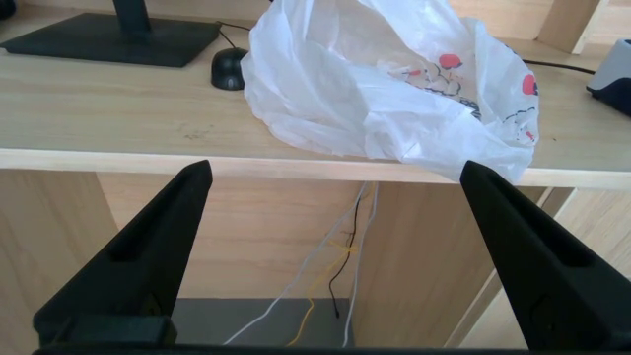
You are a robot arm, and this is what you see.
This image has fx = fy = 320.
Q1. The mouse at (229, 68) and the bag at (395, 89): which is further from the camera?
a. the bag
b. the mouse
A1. b

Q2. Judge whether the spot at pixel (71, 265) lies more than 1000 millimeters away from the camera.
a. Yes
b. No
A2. b

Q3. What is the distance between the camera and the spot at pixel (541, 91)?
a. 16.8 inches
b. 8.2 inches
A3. a

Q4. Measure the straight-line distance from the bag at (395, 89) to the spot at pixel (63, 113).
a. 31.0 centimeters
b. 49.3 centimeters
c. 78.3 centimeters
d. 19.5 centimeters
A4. a

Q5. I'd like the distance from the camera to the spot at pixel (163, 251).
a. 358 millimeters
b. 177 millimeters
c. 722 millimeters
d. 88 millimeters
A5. d

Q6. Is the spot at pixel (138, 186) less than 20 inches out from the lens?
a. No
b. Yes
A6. a

